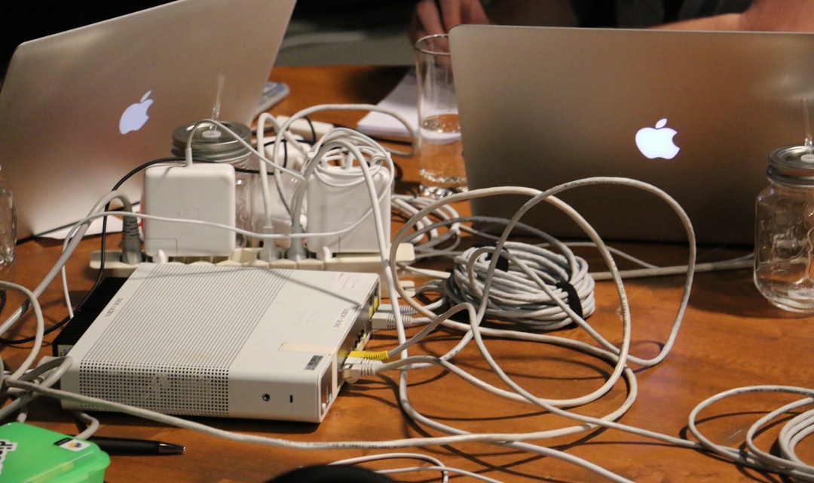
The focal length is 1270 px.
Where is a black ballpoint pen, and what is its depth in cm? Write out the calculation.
Pixel: (135, 446)
Opposite edges: (87, 440), (183, 450)
Size in the image = sqrt((183 - 87)^2 + (450 - 440)^2) = 97 px
Physical size ≈ 7.0 cm
Depth = focal length * physical size / size in the image = 1270 * 7.0 / 97 = 91.6 cm
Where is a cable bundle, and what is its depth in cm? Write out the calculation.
Pixel: (525, 284)
Opposite edges: (451, 275), (592, 294)
Size in the image = sqrt((592 - 451)^2 + (294 - 275)^2) = 142 px
Physical size ≈ 12.0 cm
Depth = focal length * physical size / size in the image = 1270 * 12.0 / 142 = 107.3 cm
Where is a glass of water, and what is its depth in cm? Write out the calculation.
Pixel: (438, 121)
Opposite edges: (431, 36), (443, 195)
Size in the image = sqrt((443 - 431)^2 + (195 - 36)^2) = 159 px
Physical size ≈ 16.9 cm
Depth = focal length * physical size / size in the image = 1270 * 16.9 / 159 = 135.0 cm
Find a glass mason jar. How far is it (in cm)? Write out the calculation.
Pixel: (232, 155)
Opposite edges: (193, 123), (256, 242)
Size in the image = sqrt((256 - 193)^2 + (242 - 123)^2) = 135 px
Physical size ≈ 11.9 cm
Depth = focal length * physical size / size in the image = 1270 * 11.9 / 135 = 111.9 cm
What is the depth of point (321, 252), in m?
1.099
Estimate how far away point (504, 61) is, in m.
1.120
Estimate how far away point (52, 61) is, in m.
1.066
